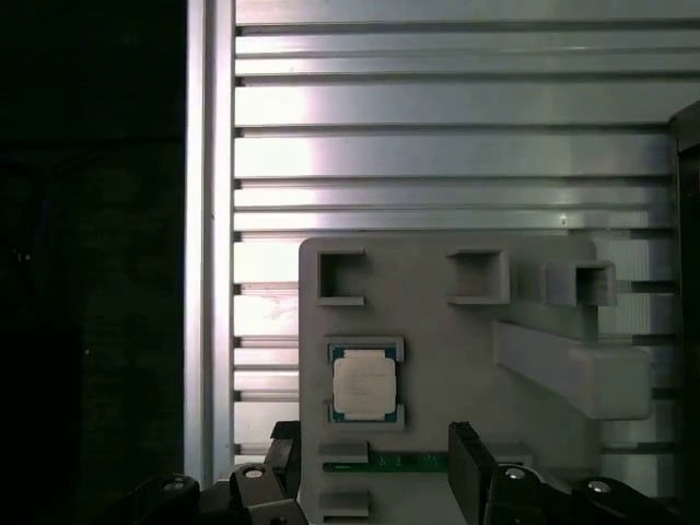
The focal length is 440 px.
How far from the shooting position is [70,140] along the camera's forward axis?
118.3 centimetres

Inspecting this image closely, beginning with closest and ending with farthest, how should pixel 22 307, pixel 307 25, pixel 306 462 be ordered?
pixel 306 462 < pixel 307 25 < pixel 22 307

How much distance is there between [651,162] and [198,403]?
15.15 inches

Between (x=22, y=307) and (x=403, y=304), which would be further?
(x=22, y=307)

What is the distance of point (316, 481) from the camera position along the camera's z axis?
1.026 feet

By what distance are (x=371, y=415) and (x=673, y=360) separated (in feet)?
0.74

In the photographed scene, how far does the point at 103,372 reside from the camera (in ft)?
3.83

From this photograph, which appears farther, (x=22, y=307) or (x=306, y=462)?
(x=22, y=307)

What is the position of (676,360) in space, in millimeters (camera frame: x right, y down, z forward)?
(240, 68, 313)

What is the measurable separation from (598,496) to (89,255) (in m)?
1.33

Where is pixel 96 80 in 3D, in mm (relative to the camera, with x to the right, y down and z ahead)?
(-693, -515, 1185)

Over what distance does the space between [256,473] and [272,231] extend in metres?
0.24

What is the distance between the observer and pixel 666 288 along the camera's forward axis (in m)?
0.32

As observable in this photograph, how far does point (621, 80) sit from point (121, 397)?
1272mm

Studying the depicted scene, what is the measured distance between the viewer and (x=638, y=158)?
1.060ft

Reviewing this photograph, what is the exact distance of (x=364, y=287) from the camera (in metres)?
0.32

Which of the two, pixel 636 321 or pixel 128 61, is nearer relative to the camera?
pixel 636 321

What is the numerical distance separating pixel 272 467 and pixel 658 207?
340mm

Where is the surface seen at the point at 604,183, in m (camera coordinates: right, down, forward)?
(0.193, -0.063, 0.324)

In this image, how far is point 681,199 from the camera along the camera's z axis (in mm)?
305

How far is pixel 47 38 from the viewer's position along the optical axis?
119.5 cm

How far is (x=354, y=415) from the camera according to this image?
0.991 ft

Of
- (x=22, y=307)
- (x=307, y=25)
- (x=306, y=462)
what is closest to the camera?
(x=306, y=462)
